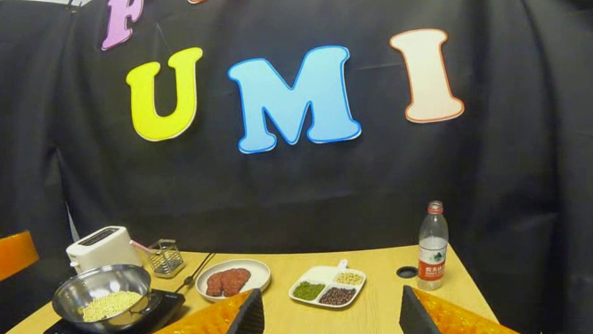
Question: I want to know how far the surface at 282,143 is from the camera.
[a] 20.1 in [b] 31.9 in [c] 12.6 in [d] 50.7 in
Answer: [b] 31.9 in

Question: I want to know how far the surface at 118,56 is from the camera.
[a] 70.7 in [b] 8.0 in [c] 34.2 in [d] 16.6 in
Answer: [c] 34.2 in

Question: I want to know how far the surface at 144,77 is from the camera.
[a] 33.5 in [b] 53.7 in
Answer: [a] 33.5 in

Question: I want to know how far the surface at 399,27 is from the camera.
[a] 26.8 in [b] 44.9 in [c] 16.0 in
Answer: [a] 26.8 in

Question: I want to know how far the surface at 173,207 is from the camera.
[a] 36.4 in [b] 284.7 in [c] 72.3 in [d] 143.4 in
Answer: [a] 36.4 in

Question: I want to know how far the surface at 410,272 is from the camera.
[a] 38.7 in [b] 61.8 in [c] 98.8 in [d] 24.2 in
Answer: [d] 24.2 in

